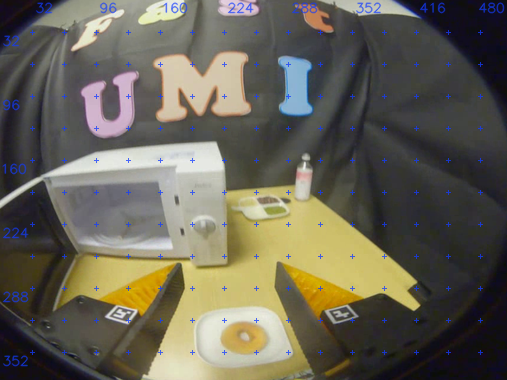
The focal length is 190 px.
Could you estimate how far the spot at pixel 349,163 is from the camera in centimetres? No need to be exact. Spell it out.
ninety-two centimetres
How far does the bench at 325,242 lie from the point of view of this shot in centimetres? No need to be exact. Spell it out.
forty-eight centimetres
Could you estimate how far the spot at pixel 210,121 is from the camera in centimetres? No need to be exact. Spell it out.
sixty-seven centimetres
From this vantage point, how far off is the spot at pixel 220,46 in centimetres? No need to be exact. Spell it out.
fifty-four centimetres
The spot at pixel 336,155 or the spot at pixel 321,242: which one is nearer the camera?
the spot at pixel 321,242
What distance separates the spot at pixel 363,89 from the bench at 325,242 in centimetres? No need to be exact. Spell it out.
eighty-five centimetres
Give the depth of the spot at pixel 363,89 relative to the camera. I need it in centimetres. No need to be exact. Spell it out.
seventy-two centimetres
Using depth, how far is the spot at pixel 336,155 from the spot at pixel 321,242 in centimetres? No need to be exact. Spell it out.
fifty-seven centimetres
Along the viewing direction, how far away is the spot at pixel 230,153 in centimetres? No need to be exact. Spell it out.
seventy-four centimetres
